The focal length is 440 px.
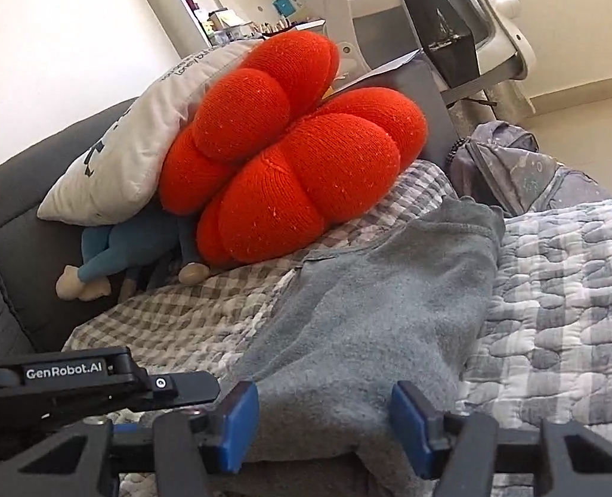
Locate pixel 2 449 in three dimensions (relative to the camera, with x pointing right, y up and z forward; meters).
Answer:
(-0.138, -0.086, 0.149)

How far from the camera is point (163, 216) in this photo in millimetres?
725

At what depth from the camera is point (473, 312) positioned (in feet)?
0.714

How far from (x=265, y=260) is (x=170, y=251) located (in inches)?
14.49

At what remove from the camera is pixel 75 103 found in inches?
41.79

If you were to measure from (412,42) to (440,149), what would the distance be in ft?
1.020

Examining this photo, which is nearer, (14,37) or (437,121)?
(437,121)

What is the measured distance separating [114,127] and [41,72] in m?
0.611

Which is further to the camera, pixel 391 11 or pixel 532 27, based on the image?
pixel 532 27

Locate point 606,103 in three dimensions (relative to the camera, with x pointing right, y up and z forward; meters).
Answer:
(1.307, 0.670, 1.552)

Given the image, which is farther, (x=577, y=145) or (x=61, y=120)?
(x=577, y=145)

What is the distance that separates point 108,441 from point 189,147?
51.9 centimetres

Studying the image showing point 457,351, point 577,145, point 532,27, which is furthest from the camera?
point 532,27

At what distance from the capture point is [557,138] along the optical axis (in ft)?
4.892

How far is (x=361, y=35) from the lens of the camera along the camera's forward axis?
902mm

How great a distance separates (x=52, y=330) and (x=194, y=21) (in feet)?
3.557

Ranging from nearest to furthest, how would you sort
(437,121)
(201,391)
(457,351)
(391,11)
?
(457,351)
(201,391)
(437,121)
(391,11)

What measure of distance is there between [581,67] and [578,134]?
19.59 inches

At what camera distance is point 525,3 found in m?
1.617

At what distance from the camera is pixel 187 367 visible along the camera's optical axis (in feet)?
1.322

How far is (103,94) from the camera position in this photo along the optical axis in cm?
113.2

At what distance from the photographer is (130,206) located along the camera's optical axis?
559 millimetres

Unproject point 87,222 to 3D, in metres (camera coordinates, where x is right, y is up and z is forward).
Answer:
(-0.362, 0.048, 0.674)
